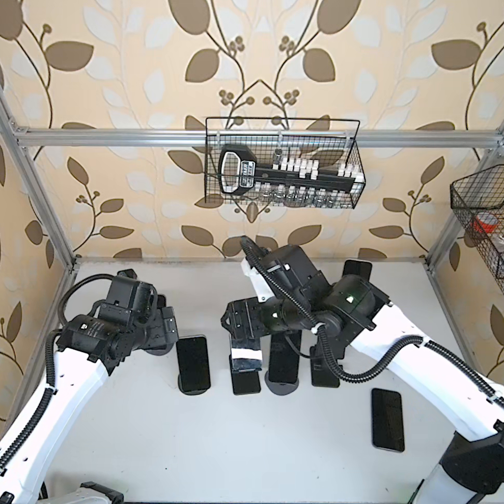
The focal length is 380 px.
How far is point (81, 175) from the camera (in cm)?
103.8
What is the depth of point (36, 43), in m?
0.804
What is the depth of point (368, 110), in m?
0.891
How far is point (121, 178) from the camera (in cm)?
104.0
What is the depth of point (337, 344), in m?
0.502
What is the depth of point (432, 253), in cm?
122.5
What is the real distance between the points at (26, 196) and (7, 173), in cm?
10.9
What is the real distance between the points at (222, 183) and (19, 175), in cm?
54.7
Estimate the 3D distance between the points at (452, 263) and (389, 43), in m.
0.682
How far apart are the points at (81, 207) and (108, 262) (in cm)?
19.4
